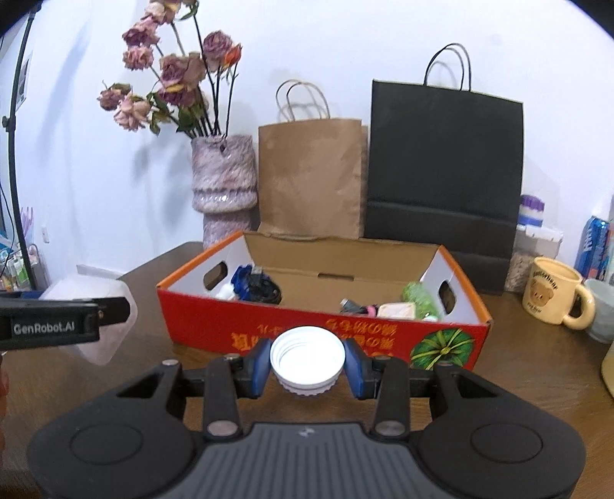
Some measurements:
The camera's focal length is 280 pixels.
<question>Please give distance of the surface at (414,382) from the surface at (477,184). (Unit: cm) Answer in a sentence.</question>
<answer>Between the surface at (414,382) and the surface at (477,184), the distance is 39 cm.</answer>
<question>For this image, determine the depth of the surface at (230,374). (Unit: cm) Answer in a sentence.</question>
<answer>The range from the camera to the surface at (230,374) is 8 cm.</answer>
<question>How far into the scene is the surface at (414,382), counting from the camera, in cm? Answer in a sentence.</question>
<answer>The camera is separated from the surface at (414,382) by 9 cm.</answer>
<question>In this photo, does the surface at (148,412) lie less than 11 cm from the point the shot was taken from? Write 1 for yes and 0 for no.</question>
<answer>1</answer>
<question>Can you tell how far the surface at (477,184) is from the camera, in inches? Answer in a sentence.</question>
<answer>In camera coordinates, the surface at (477,184) has a depth of 14 in.</answer>
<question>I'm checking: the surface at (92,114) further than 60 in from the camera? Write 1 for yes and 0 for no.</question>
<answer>0</answer>
